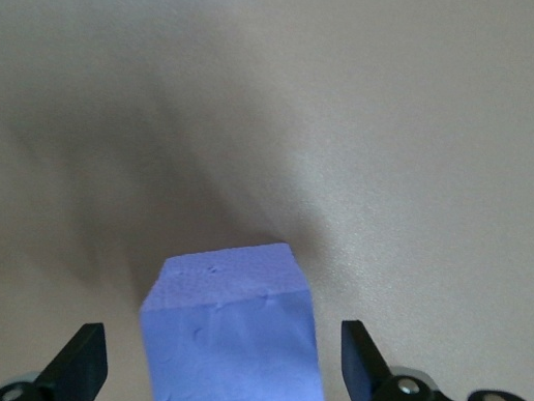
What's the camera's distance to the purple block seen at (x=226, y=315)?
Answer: Approximately 13.0 cm.
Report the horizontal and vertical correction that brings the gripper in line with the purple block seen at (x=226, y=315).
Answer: 0.2 cm to the right, 2.0 cm up.
